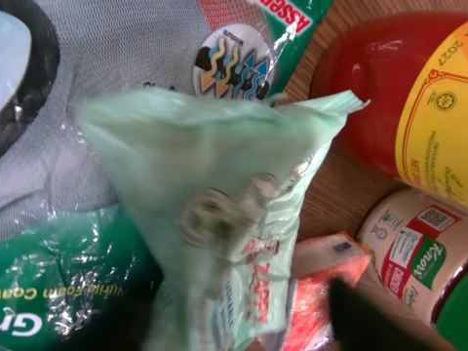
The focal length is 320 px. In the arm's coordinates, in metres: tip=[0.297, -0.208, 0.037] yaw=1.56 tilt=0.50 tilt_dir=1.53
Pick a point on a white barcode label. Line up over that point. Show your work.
White barcode label: pixel (434, 217)
Going straight down, the gripper lands at: (226, 267)
Offset right in the image ≈ 0.132 m
Offset up in the image ≈ -0.028 m, after correcting for the viewing angle (in raw pixels, the point is above the landing spot)
Image right, in the arm's axes = (cos(yaw), sin(yaw)) = (cos(1.56), sin(1.56)) = (0.011, 1.000)
Image up, in the arm's axes = (-sin(yaw), cos(yaw)) = (-1.000, 0.011)
Move = offset right × image right + offset up × image up = 0.132 × (0.011, 1.000) + (-0.028) × (-1.000, 0.011) = (0.029, 0.132) m
Goal = tip + move = (0.297, -0.208) + (0.029, 0.132) = (0.326, -0.076) m
Length of the move = √(0.029² + 0.132²) = 0.135 m
Lined up before moving (within 0.02 m)? 0.135 ≥ 0.02, so no
